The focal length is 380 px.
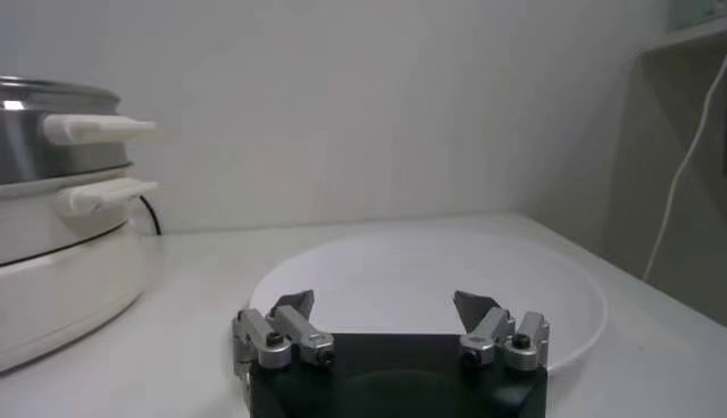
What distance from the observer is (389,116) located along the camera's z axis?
64.7 centimetres

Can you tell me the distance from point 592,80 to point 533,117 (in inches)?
4.63

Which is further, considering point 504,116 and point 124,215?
point 504,116

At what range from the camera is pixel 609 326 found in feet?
1.004

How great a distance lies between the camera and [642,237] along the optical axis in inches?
29.37

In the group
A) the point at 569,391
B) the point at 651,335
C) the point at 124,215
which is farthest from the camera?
the point at 124,215

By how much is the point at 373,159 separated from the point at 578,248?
350mm

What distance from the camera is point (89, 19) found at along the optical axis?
0.596 m

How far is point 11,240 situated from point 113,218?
0.081m

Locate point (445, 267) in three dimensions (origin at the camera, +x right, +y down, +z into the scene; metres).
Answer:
(0.087, 0.060, 0.419)

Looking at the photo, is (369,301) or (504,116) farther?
(504,116)

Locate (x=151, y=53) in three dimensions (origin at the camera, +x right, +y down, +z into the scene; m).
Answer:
(-0.355, -0.262, 0.614)

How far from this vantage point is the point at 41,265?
0.292 meters

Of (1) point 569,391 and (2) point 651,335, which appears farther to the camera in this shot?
(2) point 651,335

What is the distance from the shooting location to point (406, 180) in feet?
2.232

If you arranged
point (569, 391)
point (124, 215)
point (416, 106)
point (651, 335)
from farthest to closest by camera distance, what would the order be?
point (416, 106) > point (124, 215) > point (651, 335) > point (569, 391)

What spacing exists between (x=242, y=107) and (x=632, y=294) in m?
0.600

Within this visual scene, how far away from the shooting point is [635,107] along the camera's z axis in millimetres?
669

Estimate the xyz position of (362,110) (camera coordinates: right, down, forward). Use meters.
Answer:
(-0.008, -0.175, 0.642)

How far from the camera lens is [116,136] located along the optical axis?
323 mm

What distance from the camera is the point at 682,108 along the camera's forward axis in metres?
0.674

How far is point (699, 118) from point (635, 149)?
11.9 centimetres

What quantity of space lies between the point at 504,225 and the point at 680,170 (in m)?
0.351
